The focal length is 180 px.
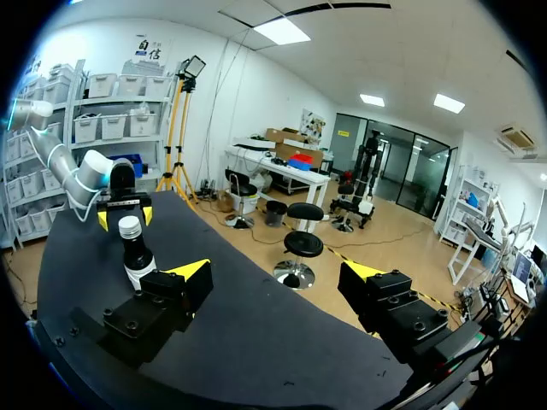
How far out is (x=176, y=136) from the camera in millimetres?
2024

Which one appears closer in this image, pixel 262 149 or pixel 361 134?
pixel 262 149

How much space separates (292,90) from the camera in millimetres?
3476

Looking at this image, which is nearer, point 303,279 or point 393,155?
point 303,279

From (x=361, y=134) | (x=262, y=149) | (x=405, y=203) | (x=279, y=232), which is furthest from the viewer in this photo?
(x=361, y=134)

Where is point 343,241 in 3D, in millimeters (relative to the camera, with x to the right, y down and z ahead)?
(871, 532, 2252)

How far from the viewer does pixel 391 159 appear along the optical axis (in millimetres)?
4662

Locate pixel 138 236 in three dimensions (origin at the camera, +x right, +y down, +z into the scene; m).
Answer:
(-0.236, 0.059, 0.233)

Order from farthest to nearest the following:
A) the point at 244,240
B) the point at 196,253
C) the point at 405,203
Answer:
the point at 405,203 → the point at 244,240 → the point at 196,253

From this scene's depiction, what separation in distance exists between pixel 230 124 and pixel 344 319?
2.978 m

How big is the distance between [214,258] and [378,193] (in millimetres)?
5774

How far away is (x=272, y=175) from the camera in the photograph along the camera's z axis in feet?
11.928

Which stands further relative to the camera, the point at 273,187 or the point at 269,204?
the point at 273,187

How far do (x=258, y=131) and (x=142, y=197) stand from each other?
319.1 cm

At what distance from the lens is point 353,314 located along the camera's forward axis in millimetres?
1137

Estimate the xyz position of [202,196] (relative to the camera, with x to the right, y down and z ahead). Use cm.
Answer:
(-117.8, -8.4, 267.5)

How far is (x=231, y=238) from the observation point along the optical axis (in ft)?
6.101

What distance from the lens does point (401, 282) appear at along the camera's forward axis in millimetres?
63

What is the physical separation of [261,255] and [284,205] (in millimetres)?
788

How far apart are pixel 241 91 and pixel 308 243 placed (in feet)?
8.534

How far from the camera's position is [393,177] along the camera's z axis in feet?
15.477

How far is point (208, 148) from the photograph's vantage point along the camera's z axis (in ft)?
8.359

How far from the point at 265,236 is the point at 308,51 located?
289.4 cm
